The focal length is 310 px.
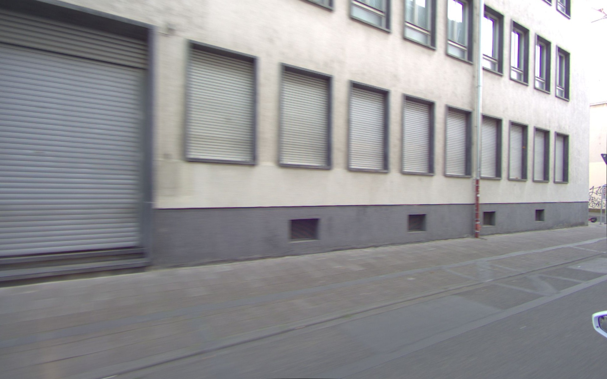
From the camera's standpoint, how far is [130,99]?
5298 millimetres

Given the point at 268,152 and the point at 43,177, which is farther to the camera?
the point at 268,152

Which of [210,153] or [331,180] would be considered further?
[331,180]

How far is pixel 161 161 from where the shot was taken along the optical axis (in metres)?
5.19

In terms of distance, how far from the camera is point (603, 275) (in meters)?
5.83

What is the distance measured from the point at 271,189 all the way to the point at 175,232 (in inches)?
76.4

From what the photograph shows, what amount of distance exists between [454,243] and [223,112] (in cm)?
692

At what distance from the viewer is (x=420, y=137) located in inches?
350

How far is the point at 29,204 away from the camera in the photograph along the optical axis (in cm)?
464

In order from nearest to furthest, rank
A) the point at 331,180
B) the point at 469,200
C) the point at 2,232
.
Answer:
1. the point at 2,232
2. the point at 331,180
3. the point at 469,200

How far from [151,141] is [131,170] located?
2.17 feet

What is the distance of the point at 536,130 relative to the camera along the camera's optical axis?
498 inches

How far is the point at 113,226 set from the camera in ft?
17.0

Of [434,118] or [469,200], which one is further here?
[469,200]

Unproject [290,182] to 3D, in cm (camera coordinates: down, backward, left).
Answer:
(-19, -651, 32)

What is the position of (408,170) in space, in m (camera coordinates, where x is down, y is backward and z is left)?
(-0.56, -8.39, -2.77)

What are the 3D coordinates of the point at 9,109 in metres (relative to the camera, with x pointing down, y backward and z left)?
(-1.16, -4.52, 4.30)

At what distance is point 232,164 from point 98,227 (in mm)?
2408

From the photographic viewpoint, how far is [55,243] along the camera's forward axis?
15.7ft

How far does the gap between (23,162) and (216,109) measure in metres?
3.00

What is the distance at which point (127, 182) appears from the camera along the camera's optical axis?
5.32 m

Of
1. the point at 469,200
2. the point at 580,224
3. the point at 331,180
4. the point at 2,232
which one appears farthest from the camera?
the point at 580,224

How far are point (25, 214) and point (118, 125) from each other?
1830mm
